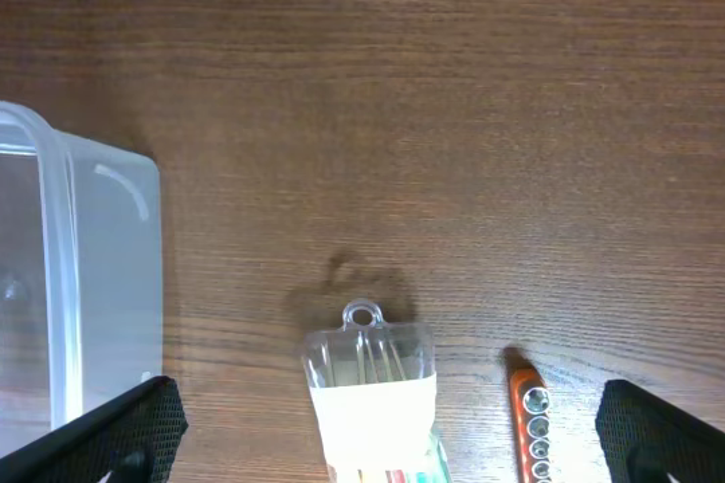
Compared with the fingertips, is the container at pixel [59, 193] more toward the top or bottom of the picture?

top

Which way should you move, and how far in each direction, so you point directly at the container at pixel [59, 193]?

11.3 cm to the left, 2.4 cm up

